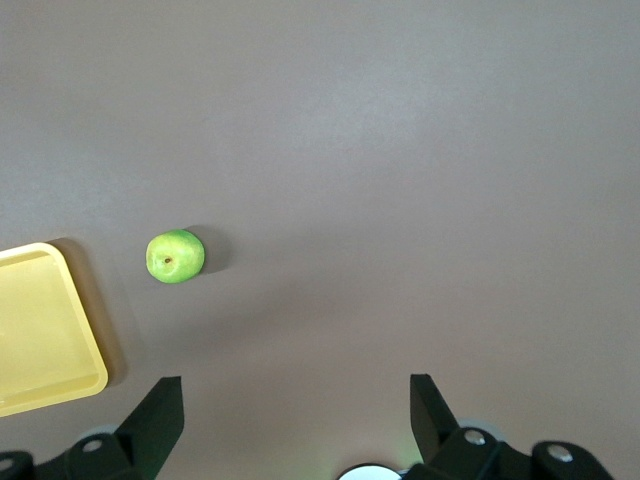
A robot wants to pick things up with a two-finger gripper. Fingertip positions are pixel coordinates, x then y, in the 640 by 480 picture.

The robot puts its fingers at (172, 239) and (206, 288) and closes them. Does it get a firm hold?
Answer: No

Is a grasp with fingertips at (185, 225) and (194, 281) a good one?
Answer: Yes

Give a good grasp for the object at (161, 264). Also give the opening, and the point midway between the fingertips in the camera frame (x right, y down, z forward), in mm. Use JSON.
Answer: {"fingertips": [[161, 229], [194, 280]], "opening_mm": 90, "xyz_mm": [-216, 21, 580]}

